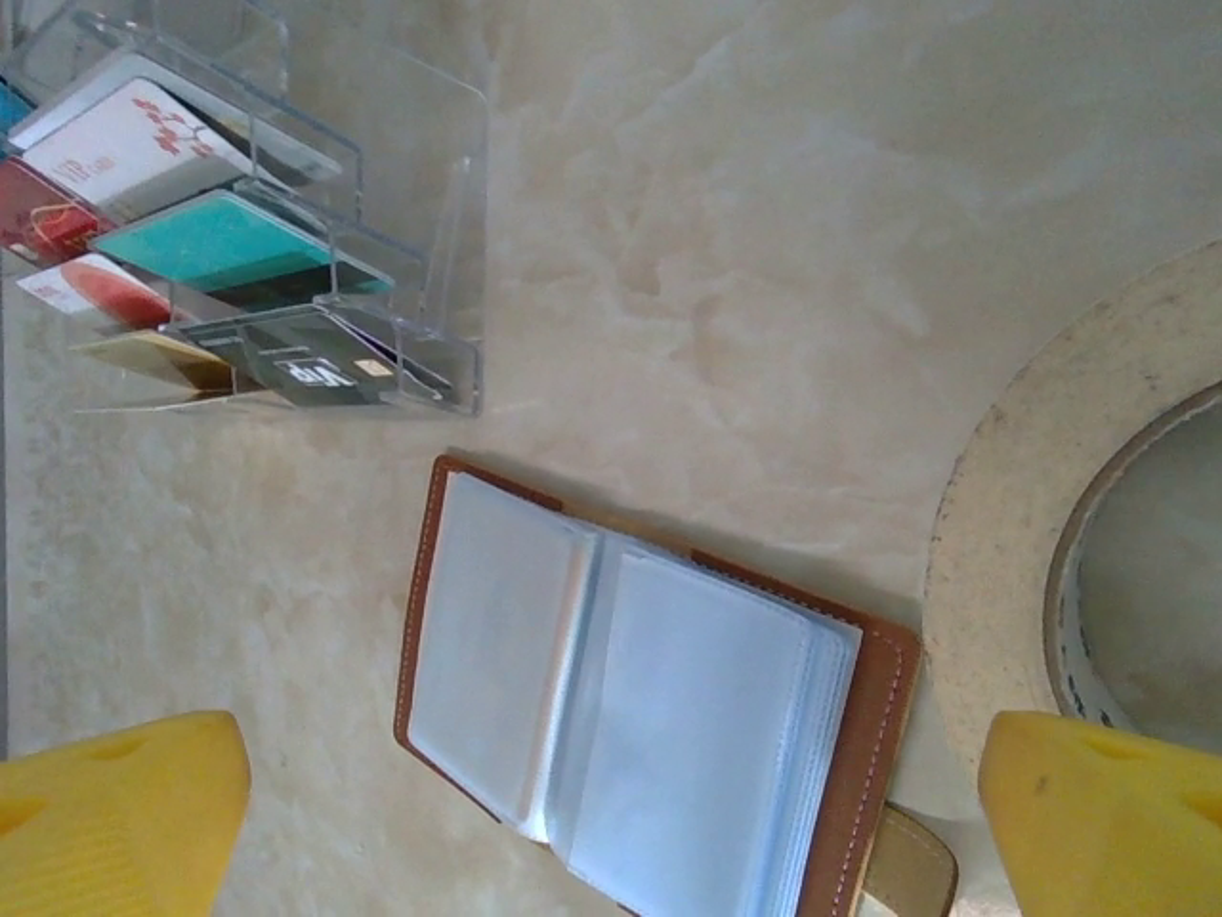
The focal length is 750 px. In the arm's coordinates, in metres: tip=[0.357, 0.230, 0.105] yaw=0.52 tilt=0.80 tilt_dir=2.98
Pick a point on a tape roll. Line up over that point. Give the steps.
Tape roll: pixel (1003, 575)
Going straight down, the gripper lands at: (855, 638)
Error right in the image: about 0.033 m
Error up in the image: about 0.018 m
Image right, in the arm's axes = (cos(yaw), sin(yaw)) = (cos(0.52), sin(0.52)) = (0.868, 0.497)
Image up, in the arm's axes = (-sin(yaw), cos(yaw)) = (-0.497, 0.868)
Move = error right * image right + error up * image up = 0.033 * (0.868, 0.497) + 0.018 * (-0.497, 0.868) = (0.020, 0.032) m
New position = tip + move = (0.357, 0.230) + (0.020, 0.032) = (0.377, 0.262) m
Distance to move = sqrt(0.020^2 + 0.032^2) = 0.038 m
Lined up already (within 0.02 m)? 0.038 >= 0.02, so no
